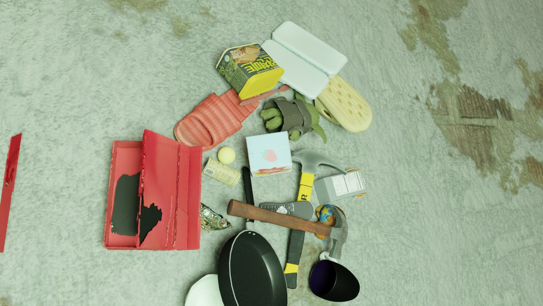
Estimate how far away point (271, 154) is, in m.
0.84
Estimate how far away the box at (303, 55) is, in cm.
101.8
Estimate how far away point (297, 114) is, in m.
0.92
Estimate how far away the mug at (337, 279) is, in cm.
90.3
